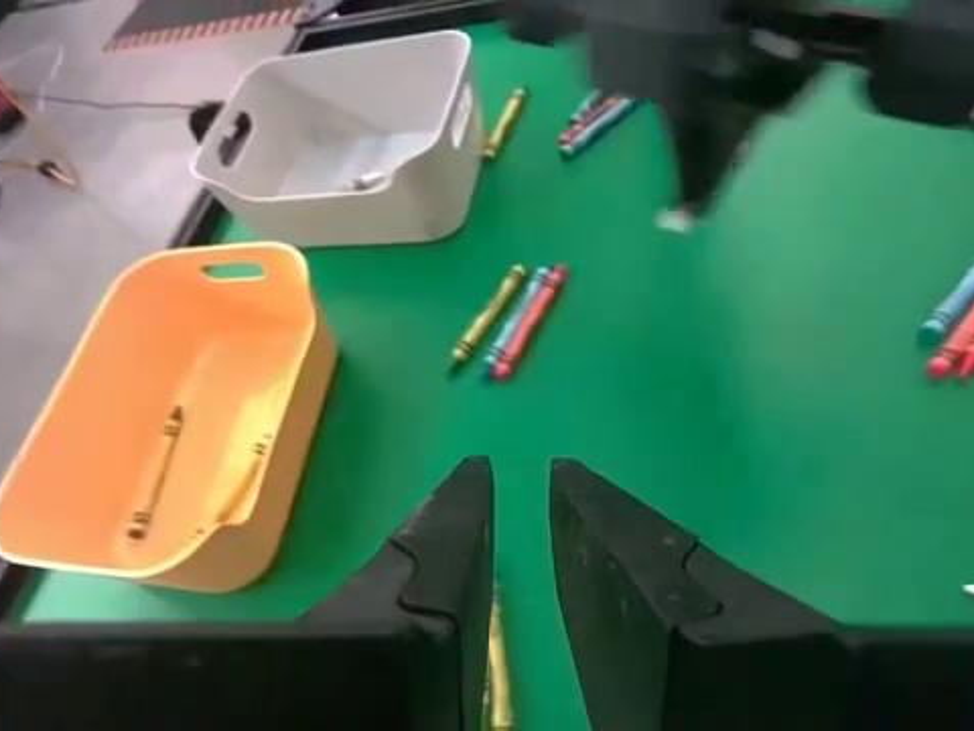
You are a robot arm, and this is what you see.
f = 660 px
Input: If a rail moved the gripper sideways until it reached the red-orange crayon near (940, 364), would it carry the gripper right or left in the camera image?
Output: right
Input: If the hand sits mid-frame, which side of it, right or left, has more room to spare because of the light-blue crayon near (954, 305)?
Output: left
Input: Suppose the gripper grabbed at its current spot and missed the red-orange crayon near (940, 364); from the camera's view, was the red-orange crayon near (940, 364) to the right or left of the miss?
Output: right
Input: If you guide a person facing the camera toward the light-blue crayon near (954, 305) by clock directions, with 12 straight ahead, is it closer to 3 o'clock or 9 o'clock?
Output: 9 o'clock
